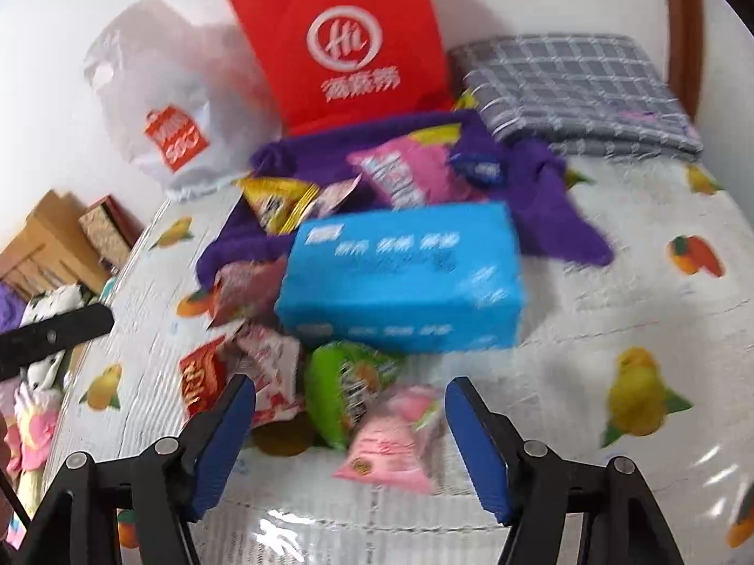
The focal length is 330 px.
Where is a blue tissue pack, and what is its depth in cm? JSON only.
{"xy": [430, 279], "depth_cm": 18.8}
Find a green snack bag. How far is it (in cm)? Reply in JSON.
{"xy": [344, 376], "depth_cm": 18.4}
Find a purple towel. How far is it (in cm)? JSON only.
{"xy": [551, 228], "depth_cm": 22.2}
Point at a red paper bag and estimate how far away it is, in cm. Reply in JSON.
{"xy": [341, 28], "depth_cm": 29.6}
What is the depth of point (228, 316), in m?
0.244
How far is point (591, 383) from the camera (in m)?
0.170
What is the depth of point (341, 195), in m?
0.324
